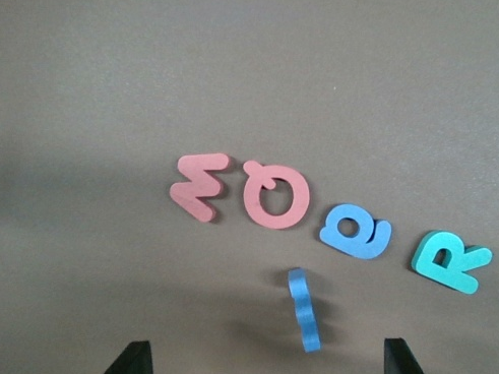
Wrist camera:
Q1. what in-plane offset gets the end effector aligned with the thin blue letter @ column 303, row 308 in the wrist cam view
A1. 1.5 centimetres right, 0.7 centimetres up.

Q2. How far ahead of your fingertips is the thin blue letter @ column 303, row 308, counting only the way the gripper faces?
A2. 2.2 centimetres.

